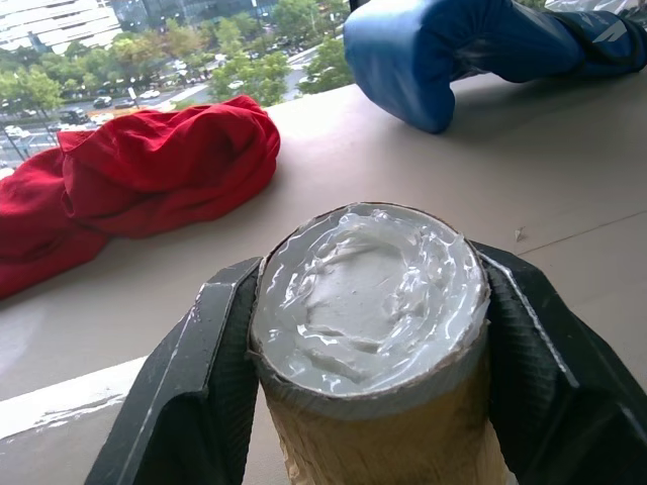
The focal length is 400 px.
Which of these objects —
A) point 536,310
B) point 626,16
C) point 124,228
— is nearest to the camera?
point 536,310

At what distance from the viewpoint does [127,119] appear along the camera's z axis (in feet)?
0.909

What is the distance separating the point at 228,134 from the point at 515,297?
0.246 metres

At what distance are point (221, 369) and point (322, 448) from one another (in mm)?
25

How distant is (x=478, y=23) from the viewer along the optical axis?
0.260 m

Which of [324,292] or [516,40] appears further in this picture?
[516,40]

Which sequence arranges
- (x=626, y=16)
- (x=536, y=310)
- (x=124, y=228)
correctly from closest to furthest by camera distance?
1. (x=536, y=310)
2. (x=124, y=228)
3. (x=626, y=16)

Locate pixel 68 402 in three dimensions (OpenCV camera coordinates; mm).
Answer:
(-108, 68, 167)

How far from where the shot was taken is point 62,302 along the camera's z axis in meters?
0.236

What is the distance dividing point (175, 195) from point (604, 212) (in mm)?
252

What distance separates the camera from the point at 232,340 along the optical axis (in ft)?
0.226

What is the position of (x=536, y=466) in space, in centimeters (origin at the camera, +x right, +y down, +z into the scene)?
(3.4, 3.6, 6.2)

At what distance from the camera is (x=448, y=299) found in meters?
0.072

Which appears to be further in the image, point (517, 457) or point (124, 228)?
point (124, 228)

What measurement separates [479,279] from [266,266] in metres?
0.044

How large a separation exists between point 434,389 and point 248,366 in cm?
3.3

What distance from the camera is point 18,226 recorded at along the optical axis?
0.788 feet

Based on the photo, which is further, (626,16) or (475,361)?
(626,16)

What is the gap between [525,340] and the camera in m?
0.064

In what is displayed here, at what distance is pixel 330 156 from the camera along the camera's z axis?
32.9cm

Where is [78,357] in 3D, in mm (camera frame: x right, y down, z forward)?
(-118, 56, 191)

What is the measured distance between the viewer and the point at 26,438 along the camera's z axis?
0.157 meters

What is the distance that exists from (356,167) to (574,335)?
10.04 inches
